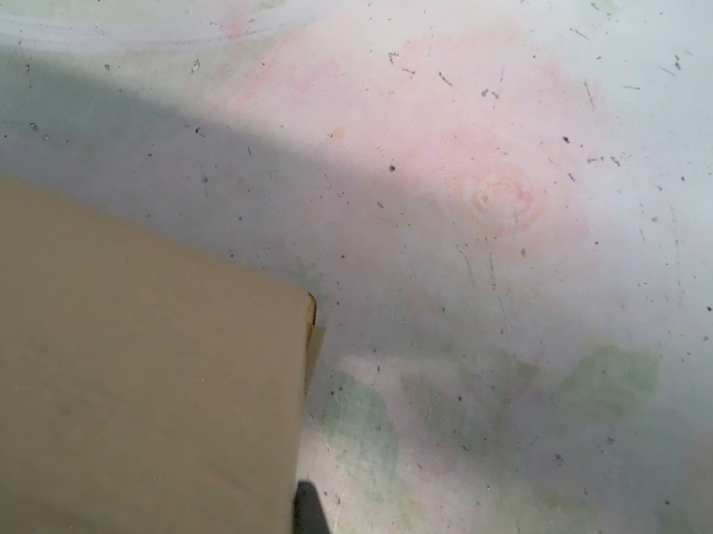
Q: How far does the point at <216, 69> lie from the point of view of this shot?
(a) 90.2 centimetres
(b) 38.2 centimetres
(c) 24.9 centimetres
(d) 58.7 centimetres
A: c
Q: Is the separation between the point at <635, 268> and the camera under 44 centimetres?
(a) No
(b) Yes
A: b
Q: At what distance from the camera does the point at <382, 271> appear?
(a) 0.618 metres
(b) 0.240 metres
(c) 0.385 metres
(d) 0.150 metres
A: b
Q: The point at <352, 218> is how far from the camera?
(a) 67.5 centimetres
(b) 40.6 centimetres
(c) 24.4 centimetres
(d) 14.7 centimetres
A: c
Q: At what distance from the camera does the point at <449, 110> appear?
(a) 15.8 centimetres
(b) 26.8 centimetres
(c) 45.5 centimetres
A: b
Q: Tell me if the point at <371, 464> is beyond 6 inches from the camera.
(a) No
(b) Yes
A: b
